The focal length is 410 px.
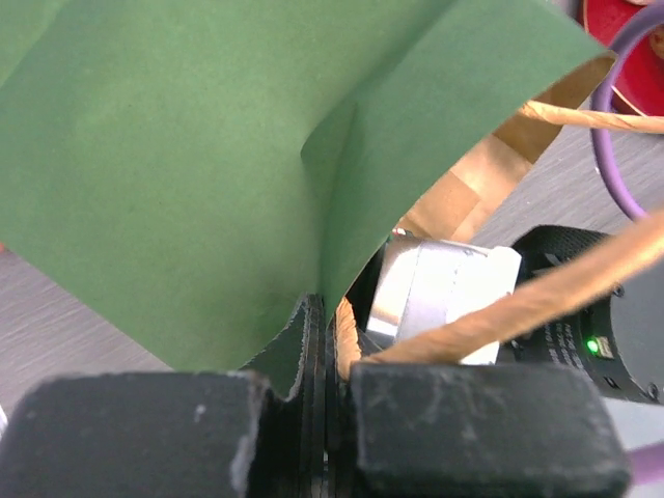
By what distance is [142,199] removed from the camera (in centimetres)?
14.9

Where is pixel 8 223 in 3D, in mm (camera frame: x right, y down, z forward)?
(-120, -10, 149)

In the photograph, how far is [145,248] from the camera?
14.9cm

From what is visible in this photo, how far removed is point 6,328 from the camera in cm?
42.9

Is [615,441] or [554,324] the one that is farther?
[554,324]

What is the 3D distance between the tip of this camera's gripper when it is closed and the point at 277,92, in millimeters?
78

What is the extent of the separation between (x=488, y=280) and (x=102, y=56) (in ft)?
0.514

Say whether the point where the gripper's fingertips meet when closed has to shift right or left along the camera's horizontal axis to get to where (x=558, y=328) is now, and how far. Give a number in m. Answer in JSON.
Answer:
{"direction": "right", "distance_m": 0.088}

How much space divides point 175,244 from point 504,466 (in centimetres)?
14.0

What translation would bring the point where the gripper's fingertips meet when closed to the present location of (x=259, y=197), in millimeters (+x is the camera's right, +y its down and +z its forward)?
(-24, -38, 0)

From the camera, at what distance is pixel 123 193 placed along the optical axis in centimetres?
14.9

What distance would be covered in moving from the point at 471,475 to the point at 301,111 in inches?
5.51

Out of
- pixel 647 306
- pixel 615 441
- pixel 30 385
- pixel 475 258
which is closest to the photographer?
pixel 615 441

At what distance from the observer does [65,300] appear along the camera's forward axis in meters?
0.439

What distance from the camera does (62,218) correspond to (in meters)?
0.149

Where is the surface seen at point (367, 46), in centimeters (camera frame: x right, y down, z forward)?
(1.2, -7.2, 14.3)

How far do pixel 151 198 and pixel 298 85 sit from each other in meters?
0.068

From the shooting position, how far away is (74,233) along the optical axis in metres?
0.149

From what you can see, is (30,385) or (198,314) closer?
(198,314)

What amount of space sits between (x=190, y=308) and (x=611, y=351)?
0.485 ft

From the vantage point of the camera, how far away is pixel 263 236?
0.151 meters

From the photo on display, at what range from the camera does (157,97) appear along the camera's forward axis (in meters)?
0.148

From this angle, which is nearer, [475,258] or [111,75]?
[475,258]

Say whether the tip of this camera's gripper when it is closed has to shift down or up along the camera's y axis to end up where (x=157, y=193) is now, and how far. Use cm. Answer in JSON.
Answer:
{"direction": "up", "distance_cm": 3.9}

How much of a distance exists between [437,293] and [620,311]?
76mm

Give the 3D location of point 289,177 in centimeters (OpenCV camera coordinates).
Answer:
(-1.6, -2.7, 15.1)

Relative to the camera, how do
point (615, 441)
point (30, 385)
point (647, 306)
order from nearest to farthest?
point (615, 441), point (647, 306), point (30, 385)
